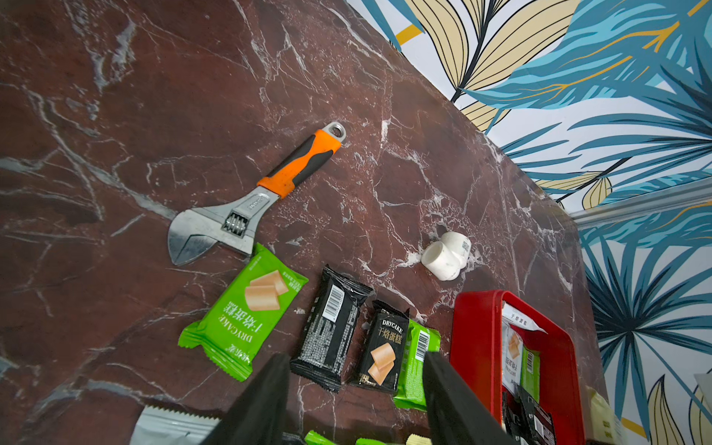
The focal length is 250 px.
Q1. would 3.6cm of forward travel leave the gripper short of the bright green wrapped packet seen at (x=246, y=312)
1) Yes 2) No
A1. 1

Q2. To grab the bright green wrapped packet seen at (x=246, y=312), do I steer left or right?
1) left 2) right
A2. 1

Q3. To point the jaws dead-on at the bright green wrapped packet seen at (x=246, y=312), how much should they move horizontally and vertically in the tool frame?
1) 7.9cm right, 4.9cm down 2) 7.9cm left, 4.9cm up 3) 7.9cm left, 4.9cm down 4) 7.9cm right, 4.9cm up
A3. 3

